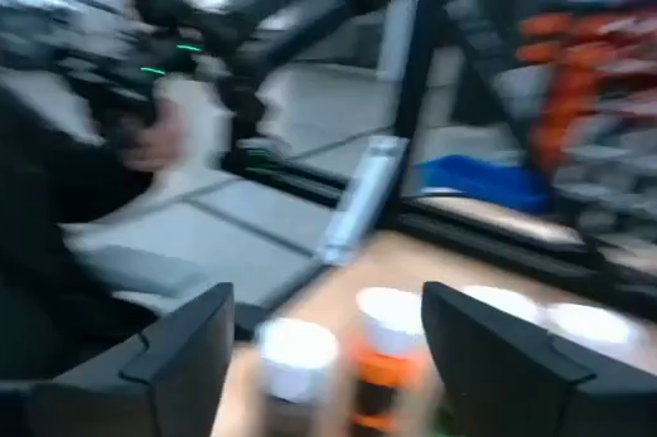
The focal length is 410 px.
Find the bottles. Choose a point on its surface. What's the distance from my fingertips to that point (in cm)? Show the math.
Where the fingertips would meet: at (326, 300), depth ≈ 10.9 cm
Bottles: at (296, 363), depth ≈ 16.3 cm
Forward = object depth - fingertip depth = 16.3 - 10.9 = 5.4 cm
Right of the fingertips ≈ -0.6 cm
Down from the fingertips ≈ 3.4 cm
Straight-line distance = √(forward² + right² + down²) = √(5.4² + (-0.6)² + 3.4²) = 6.4 cm
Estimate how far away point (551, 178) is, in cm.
37.3
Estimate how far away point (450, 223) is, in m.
0.471
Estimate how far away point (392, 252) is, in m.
0.436
